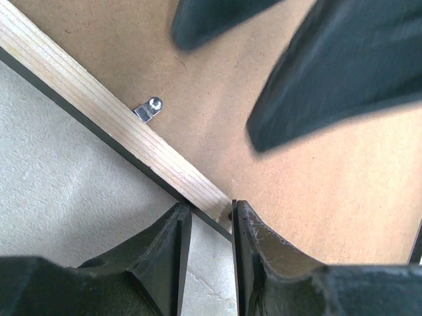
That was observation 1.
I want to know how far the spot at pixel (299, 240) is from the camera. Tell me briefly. Maybe 195 mm.
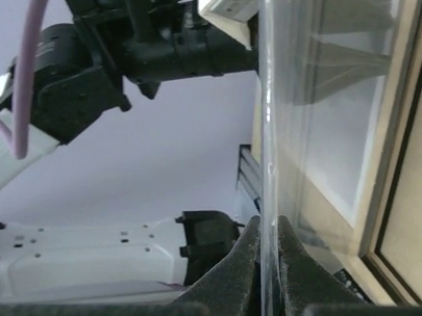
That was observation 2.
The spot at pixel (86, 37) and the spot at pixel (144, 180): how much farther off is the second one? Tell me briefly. 499 mm more distance.
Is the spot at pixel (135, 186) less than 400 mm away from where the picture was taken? no
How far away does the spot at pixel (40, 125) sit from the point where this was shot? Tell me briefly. About 365 mm from the camera.
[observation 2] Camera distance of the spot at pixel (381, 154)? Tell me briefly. The depth is 365 mm.
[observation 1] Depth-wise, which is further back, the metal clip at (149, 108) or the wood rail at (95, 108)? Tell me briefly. The metal clip, by depth.
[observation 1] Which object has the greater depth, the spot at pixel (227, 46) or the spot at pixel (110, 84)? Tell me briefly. That would be the spot at pixel (227, 46).
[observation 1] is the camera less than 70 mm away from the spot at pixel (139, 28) no
